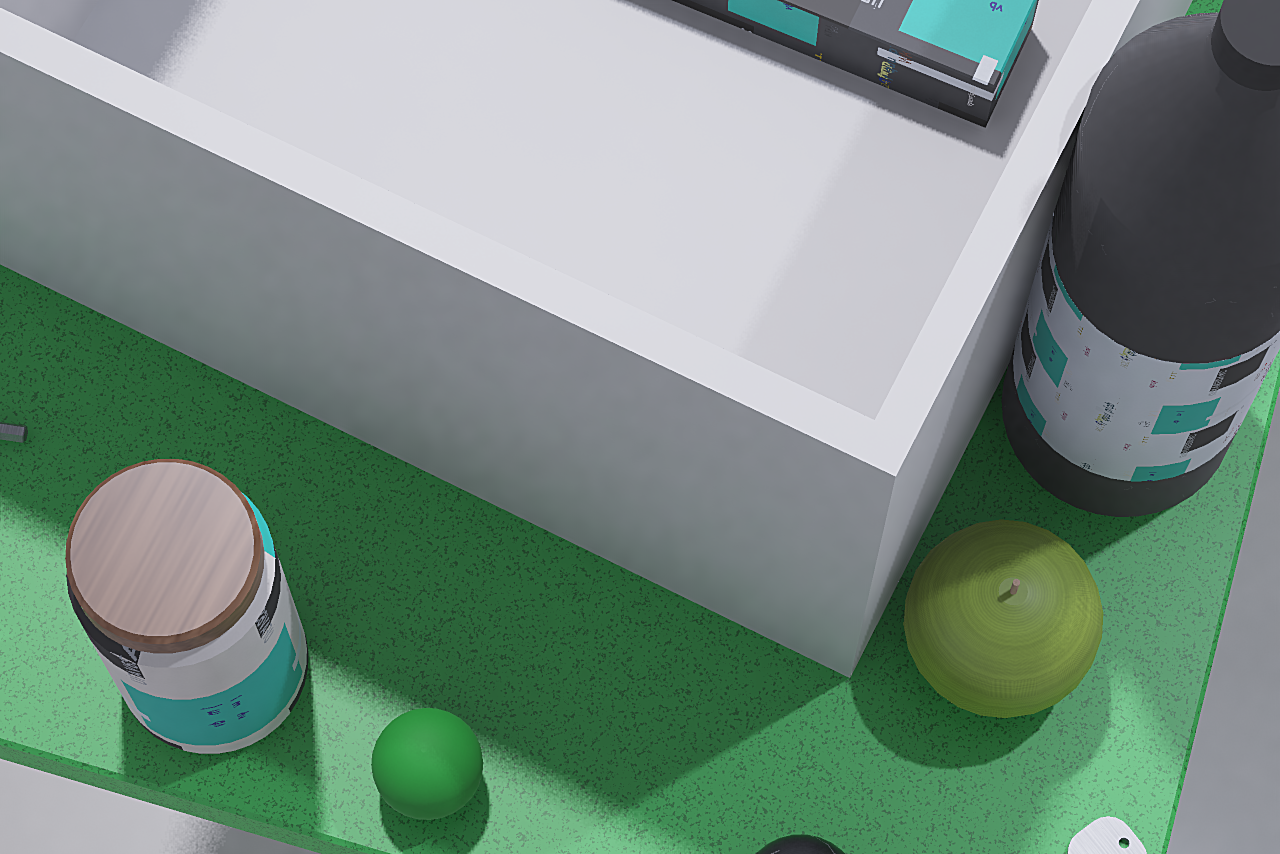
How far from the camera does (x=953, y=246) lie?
1206 millimetres

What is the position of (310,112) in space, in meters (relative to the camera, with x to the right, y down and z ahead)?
(-0.129, -0.123, 1.226)

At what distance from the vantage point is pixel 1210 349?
101.4 cm

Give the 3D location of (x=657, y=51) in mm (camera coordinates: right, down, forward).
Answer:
(7, -148, 1236)

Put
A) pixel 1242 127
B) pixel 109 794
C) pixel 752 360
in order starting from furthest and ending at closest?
pixel 109 794 → pixel 752 360 → pixel 1242 127

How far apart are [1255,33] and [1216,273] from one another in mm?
91

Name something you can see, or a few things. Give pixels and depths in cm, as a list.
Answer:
- jar (187, 605): 101.5 cm

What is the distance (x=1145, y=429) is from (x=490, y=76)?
12.18 inches

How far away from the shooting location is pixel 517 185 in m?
1.215

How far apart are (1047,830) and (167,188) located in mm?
389

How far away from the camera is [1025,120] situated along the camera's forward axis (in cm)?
122.5

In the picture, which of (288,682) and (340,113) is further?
(340,113)

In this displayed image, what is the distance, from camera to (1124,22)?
39.23 inches

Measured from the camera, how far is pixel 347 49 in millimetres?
1236

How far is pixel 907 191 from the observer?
1.214 m

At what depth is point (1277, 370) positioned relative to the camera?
46.90 inches

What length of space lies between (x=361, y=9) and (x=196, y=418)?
0.596 feet
